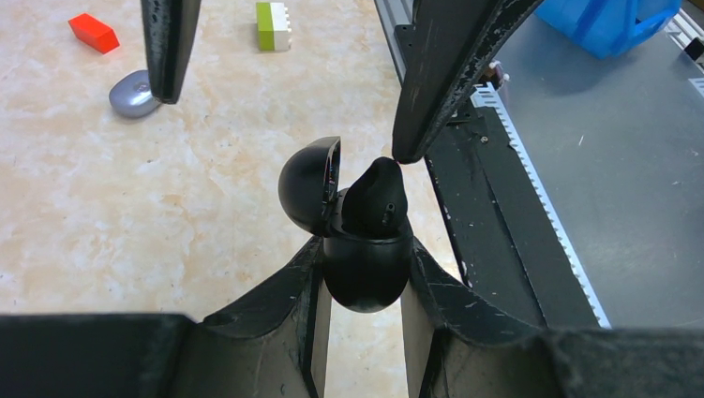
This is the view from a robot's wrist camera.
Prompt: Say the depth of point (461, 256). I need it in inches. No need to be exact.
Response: The camera is 16in from point (461, 256).

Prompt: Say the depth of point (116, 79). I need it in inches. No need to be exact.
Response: The camera is 19in from point (116, 79).

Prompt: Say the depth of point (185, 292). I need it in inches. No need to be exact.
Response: The camera is 14in from point (185, 292).

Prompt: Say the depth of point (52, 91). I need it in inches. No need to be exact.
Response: The camera is 19in from point (52, 91).

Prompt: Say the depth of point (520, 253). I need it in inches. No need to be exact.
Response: The camera is 16in from point (520, 253).

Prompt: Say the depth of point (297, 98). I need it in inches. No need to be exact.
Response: The camera is 20in from point (297, 98).

